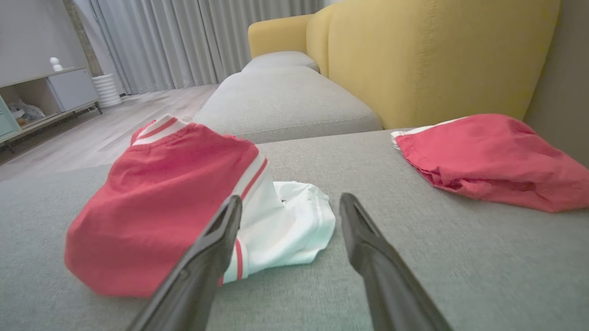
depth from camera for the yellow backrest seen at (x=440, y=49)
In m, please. 0.519
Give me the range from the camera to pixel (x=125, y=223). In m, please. 0.164
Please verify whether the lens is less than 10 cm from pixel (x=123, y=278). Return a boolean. False
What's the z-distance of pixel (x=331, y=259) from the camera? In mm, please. 197
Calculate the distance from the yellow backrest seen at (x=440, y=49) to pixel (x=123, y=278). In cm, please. 63.9
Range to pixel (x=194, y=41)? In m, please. 3.306
